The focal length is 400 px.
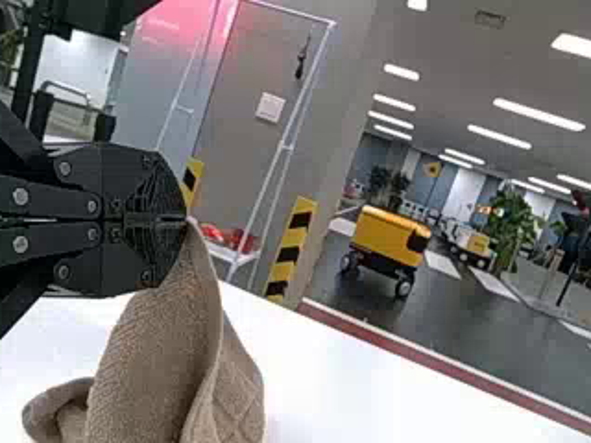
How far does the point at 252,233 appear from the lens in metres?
2.030

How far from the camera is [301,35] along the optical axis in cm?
192.0

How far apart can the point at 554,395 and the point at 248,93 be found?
2.960 m

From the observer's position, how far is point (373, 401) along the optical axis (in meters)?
0.393

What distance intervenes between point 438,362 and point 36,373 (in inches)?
110.94

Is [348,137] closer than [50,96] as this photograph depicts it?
No

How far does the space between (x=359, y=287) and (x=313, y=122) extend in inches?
92.21

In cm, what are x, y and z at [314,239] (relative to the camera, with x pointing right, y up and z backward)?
(11.9, -10.3, -237.4)

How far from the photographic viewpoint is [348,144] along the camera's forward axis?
91.77 inches

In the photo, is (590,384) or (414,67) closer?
(590,384)

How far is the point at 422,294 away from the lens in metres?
4.396

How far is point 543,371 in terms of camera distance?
3.185m

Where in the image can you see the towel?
[163, 351]

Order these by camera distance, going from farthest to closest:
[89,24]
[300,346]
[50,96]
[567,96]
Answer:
[567,96], [50,96], [89,24], [300,346]

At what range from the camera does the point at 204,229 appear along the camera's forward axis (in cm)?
189.0

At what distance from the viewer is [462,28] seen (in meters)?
3.822

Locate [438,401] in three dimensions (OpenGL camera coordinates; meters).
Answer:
(0.157, -0.198, -0.428)

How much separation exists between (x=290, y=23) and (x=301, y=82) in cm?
29.0
